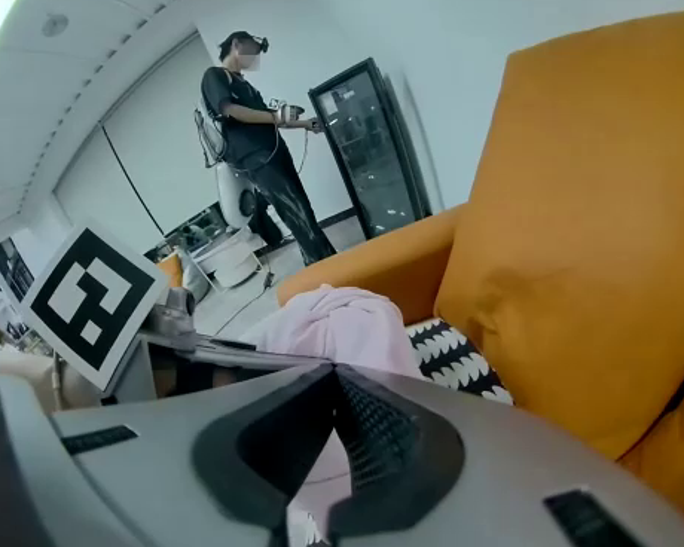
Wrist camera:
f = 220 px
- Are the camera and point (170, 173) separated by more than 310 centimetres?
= nope
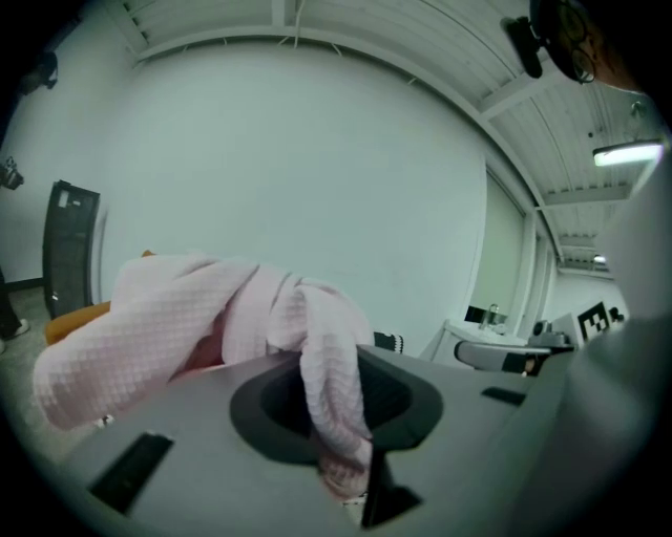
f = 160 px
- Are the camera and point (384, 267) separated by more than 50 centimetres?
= yep
